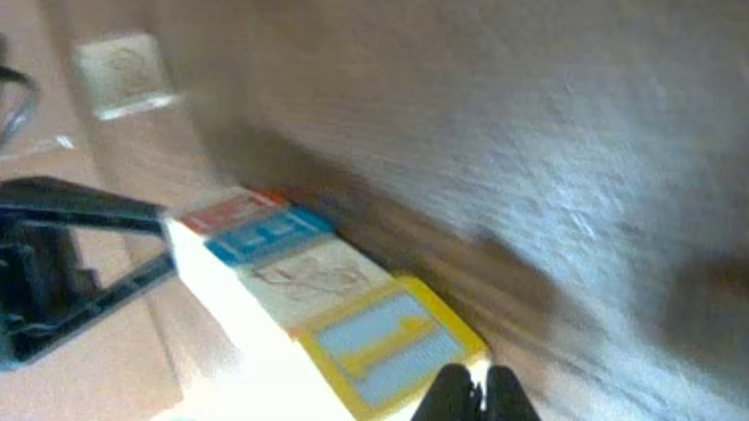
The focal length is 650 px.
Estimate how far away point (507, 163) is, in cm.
10.6
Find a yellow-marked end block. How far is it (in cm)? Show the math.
Location: (384, 340)
Edge pixels: (327, 380), (449, 310)
Size in the image = sqrt((449 - 327)^2 + (380 - 310)^2) = 141 px
Physical size: about 2.8 cm
Distance from the camera = focal length * physical size / size in the image = 650 * 2.8 / 141 = 12.9 cm
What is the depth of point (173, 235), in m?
0.22
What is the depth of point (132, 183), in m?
0.56
